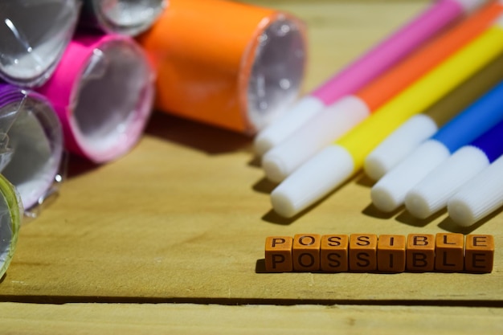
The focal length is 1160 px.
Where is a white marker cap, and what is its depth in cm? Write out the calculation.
Position in the image: (313, 136)
Opposite edges: (265, 173), (362, 101)
Span in the image = sqrt((362 - 265)**2 + (173 - 101)**2) = 121 px
Actual span ~ 3.6 cm
Depth = focal length * actual span / span in the image = 1160 * 3.6 / 121 = 34.5 cm
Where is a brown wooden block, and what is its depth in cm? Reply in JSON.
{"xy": [479, 253], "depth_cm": 30.1}
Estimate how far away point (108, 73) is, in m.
0.372
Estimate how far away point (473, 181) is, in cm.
31.6
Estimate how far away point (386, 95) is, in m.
0.363
